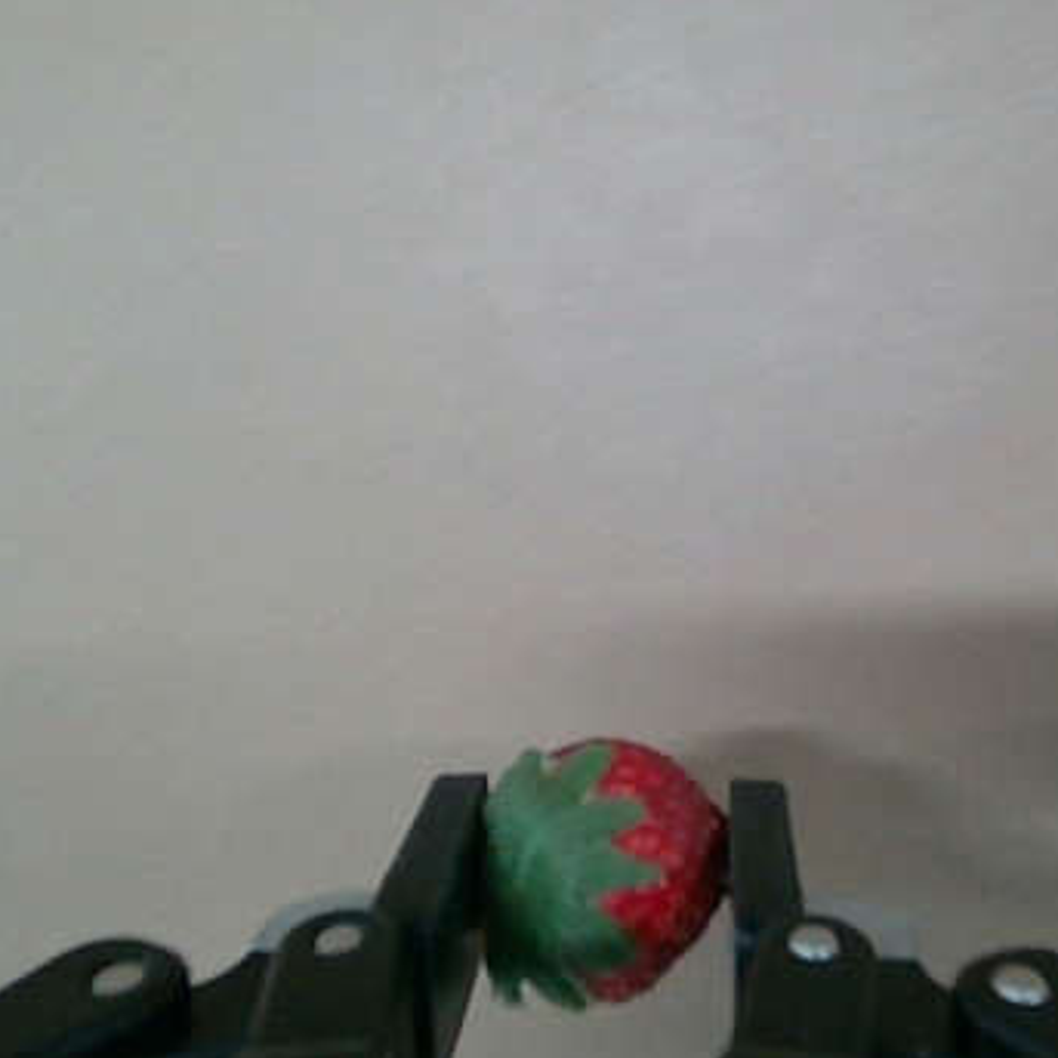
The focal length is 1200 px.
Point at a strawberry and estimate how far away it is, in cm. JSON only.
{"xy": [609, 868], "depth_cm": 13.3}
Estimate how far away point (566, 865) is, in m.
0.13
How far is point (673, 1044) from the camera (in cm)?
19.3
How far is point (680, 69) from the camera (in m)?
0.19
